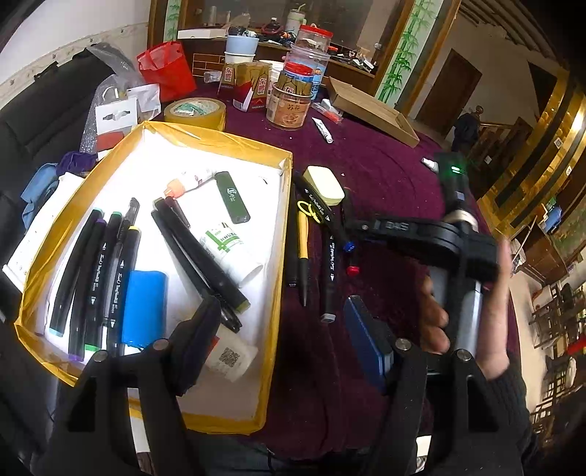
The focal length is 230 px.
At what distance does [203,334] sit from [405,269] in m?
0.282

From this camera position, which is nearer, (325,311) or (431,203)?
(325,311)

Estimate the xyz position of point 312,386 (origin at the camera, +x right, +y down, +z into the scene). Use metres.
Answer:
(0.028, 0.130, 0.170)

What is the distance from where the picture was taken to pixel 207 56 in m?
0.959

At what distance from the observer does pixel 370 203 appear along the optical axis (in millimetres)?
344

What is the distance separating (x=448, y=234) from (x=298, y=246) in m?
0.156

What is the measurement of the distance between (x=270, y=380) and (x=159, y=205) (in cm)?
19.2

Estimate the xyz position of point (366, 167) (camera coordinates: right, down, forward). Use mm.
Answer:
(168, -144, 409)

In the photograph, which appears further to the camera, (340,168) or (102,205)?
(340,168)

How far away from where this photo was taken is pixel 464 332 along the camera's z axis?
0.424ft

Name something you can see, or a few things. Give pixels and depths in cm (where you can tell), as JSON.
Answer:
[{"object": "black chair", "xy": [33, 110]}, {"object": "red bag", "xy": [167, 70], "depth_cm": 69.2}, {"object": "cardboard tray", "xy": [374, 110]}, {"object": "yellow-taped white box", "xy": [220, 145], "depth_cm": 29.0}, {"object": "small white tube", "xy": [323, 130], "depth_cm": 44.1}, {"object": "tape roll", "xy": [196, 112]}]

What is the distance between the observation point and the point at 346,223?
26.6cm

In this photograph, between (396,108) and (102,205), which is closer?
(102,205)

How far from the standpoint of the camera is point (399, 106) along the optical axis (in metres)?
1.133

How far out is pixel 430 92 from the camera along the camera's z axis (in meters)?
3.112

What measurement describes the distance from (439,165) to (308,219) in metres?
0.169

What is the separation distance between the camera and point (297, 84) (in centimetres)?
34.2

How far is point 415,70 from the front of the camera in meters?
0.911
